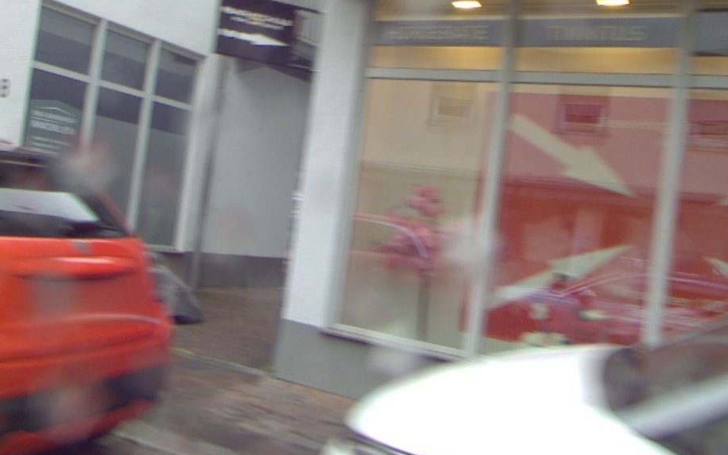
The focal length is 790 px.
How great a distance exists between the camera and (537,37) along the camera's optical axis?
5.91 meters

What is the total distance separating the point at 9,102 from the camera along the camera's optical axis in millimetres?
8154

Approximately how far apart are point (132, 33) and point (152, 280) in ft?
21.7

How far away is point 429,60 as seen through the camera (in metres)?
7.05

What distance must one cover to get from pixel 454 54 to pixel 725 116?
6.98 ft

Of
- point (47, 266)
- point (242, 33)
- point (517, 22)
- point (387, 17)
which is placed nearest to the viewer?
point (47, 266)

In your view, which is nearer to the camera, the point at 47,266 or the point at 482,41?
the point at 47,266

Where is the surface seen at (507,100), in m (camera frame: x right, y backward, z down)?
(1.01, -5.85, -0.88)

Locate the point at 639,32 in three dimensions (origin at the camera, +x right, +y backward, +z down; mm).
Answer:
(1842, -5600, -1279)

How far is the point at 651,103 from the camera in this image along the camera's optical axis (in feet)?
21.2

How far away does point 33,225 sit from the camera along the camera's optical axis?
364 cm

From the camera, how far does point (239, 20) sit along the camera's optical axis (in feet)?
20.7

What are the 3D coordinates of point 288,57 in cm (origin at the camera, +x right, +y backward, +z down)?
(-64, -649, -136)

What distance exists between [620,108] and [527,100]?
73 cm

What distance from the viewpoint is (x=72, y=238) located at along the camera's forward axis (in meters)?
3.23

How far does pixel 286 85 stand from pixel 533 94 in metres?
6.23

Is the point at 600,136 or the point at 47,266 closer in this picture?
the point at 47,266

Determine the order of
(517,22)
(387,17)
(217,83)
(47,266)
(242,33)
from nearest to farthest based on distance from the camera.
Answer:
(47,266) < (517,22) < (242,33) < (387,17) < (217,83)

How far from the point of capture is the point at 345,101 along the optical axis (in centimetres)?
637

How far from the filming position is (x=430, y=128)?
7040mm

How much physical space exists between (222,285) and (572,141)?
6283mm

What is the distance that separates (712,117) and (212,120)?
6.71 metres

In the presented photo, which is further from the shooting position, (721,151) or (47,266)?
(721,151)
